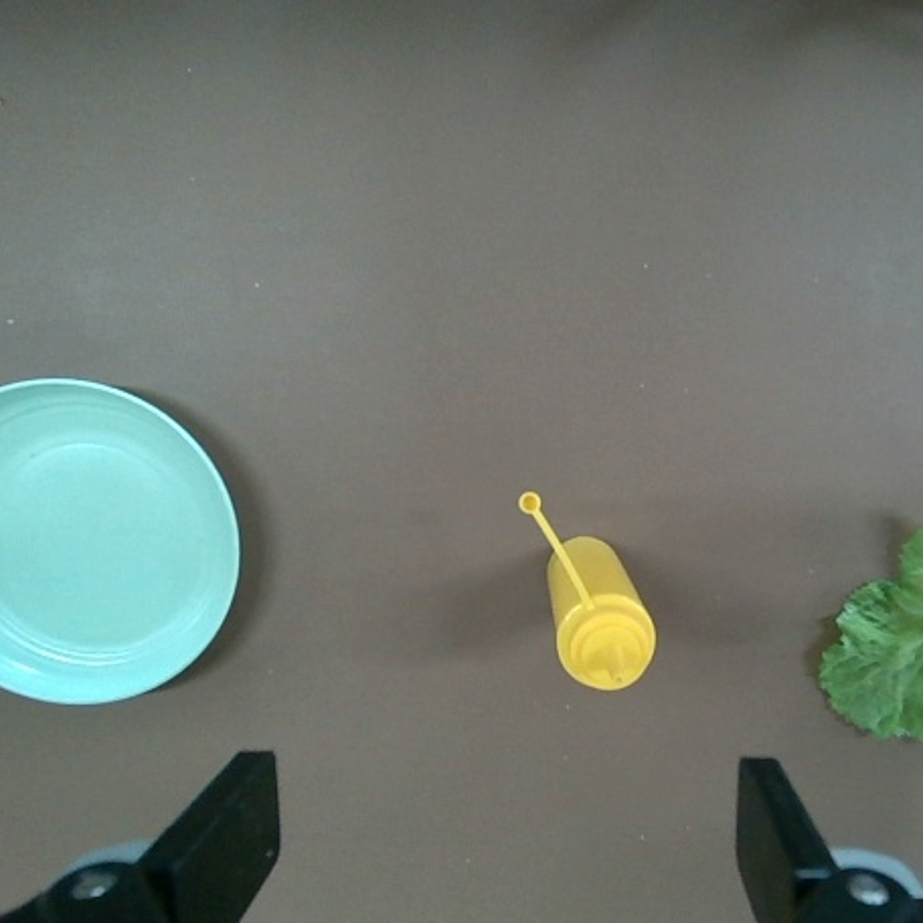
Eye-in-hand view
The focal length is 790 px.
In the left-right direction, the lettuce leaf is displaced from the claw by 0.243 metres right.
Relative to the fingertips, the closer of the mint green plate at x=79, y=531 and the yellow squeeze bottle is the yellow squeeze bottle.
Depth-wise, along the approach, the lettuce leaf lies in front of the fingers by 0.340 metres.
